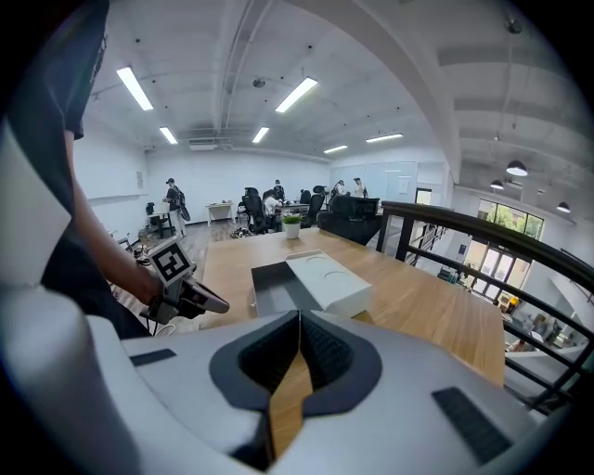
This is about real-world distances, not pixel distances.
Between the point at <229, 200> and the point at <236, 220>, the distance is 80 cm.
The range from the camera to the point at <391, 193> is 428 cm.
Relative to the camera, the point at <403, 301> sits at a depth of 35 cm.
The picture puts the point at <229, 143> at a depth of 425 cm.
The distance from the camera to the point at <229, 200> is 497 cm.
